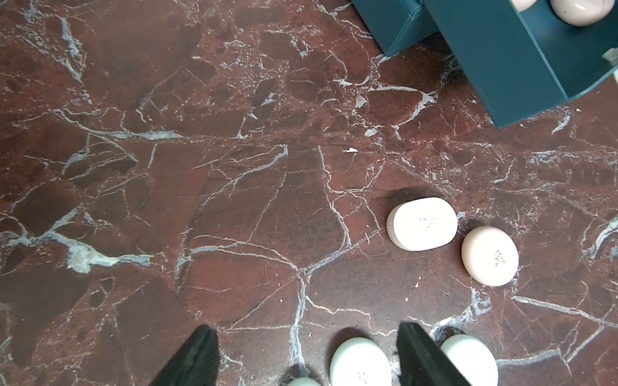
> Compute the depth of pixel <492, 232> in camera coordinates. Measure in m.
0.278 m
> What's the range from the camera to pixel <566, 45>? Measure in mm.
247 mm
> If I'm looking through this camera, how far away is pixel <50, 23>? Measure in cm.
27.5 cm
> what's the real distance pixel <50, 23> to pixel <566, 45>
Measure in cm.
47.0 cm
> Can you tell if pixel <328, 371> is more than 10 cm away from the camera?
yes
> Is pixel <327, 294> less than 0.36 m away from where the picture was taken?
yes
